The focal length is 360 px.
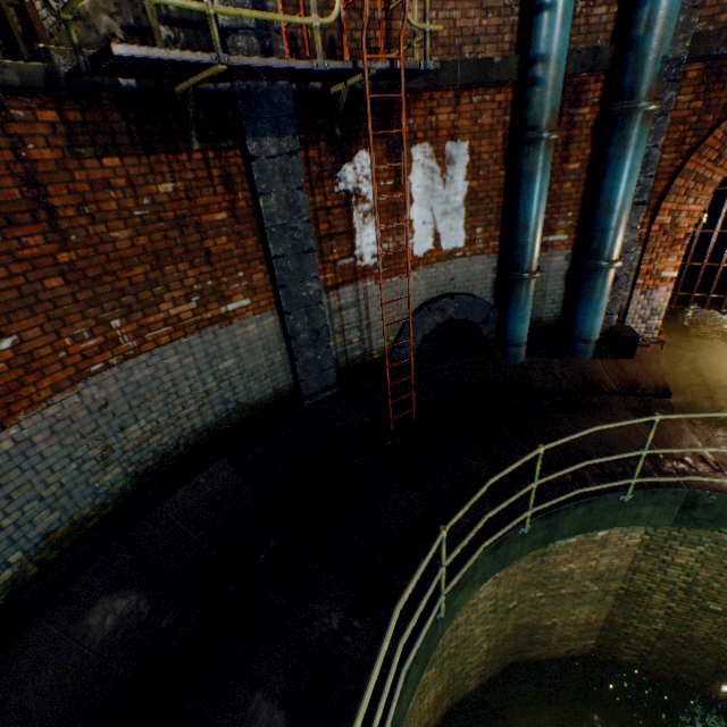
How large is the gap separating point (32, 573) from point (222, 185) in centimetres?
448

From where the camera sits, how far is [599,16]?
4934 millimetres

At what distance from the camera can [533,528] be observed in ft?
14.6

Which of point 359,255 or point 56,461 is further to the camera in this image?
point 359,255

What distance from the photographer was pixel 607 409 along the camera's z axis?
5910 millimetres

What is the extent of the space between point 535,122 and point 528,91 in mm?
405

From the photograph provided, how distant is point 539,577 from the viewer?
19.2 ft

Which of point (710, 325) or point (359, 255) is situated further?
point (710, 325)

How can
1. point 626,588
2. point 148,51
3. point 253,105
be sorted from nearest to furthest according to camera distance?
point 148,51, point 253,105, point 626,588

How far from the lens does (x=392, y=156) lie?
529 centimetres

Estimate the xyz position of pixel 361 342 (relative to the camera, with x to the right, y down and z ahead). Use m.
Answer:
(-0.03, -0.37, 6.40)

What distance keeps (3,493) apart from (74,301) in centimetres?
183

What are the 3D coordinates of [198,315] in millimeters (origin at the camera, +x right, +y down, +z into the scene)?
(-2060, -602, 4531)

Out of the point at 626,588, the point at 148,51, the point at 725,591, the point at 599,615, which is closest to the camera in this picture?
the point at 148,51

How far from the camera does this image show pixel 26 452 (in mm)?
3383

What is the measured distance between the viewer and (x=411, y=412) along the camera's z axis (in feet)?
20.0

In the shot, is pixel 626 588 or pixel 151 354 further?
pixel 626 588

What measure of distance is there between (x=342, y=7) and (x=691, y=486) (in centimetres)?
664

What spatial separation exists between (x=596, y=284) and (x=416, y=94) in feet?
13.6

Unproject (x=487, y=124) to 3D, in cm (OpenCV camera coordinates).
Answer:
(187, -359, 545)

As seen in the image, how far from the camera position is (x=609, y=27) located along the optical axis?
16.4 feet

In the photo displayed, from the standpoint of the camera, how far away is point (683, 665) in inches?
258

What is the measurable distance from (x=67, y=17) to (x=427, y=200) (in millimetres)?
4449
